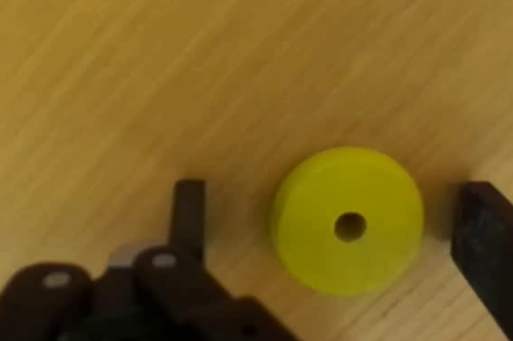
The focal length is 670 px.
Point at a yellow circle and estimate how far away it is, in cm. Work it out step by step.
Position in the image: (349, 204)
Edges: (271, 221), (422, 221)
Apparent size = 422 - 271 = 151 px
True size: about 3.6 cm
Distance = focal length * true size / apparent size = 670 * 3.6 / 151 = 16.0 cm
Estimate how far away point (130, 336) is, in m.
0.114
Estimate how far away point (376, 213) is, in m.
0.157
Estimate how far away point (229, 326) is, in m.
0.095
